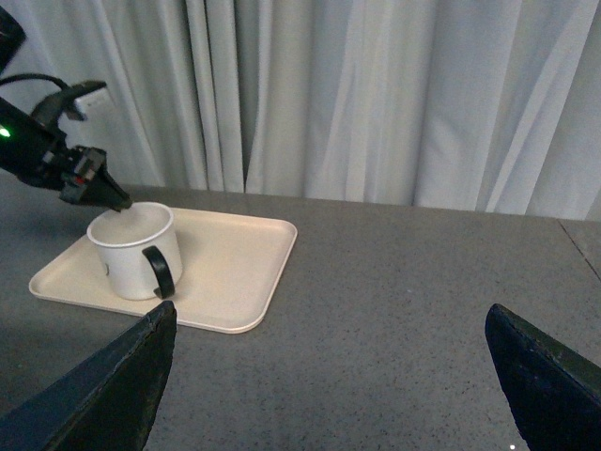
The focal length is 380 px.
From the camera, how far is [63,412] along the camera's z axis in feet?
0.203

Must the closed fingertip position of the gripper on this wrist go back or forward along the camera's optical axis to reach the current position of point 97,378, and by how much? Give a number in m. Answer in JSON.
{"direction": "back", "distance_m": 0.031}

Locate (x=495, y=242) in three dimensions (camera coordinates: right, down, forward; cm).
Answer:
(28.3, 1.9, 54.2)

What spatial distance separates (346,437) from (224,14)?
1.753 ft

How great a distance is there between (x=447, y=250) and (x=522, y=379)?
1.543 feet

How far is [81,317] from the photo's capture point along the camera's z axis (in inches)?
16.66

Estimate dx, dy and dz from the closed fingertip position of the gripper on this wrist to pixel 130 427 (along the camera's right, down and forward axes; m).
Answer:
(-0.044, 0.019, -0.023)

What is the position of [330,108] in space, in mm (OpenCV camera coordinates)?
(43, -178, 548)

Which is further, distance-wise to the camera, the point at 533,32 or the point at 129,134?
the point at 129,134

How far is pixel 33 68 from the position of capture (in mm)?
629

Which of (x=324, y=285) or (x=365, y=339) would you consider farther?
(x=324, y=285)

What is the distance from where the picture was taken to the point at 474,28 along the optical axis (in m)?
0.454

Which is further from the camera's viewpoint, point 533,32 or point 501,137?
point 501,137

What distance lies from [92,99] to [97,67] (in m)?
0.279

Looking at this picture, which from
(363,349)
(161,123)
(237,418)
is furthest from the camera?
(161,123)

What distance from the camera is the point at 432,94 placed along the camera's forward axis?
0.523m

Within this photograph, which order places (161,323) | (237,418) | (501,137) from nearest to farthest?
(161,323)
(237,418)
(501,137)

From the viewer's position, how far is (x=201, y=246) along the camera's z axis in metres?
0.540

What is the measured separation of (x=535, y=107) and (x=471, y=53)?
11.3 centimetres

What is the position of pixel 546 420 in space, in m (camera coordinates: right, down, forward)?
(0.051, 0.040, 0.078)

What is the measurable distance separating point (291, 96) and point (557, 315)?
0.458m

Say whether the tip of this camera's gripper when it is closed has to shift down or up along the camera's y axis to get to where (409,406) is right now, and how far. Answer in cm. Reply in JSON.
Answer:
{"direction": "down", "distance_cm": 13.4}

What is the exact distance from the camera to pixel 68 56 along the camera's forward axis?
615mm

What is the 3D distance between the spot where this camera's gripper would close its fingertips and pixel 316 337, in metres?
0.310

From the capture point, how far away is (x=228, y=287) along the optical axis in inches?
18.29

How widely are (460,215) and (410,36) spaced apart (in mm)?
285

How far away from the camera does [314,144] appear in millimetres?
594
